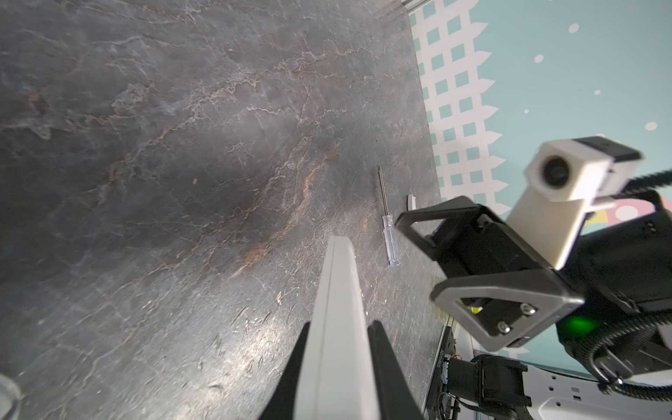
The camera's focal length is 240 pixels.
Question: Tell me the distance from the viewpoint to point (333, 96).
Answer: Approx. 29 cm

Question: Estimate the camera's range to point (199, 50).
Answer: Approx. 16 cm

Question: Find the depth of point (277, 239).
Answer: Approx. 20 cm

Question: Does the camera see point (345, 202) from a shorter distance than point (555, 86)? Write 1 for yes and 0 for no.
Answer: 1

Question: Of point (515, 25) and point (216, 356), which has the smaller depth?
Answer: Point (216, 356)

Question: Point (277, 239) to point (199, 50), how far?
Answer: Approx. 14 cm

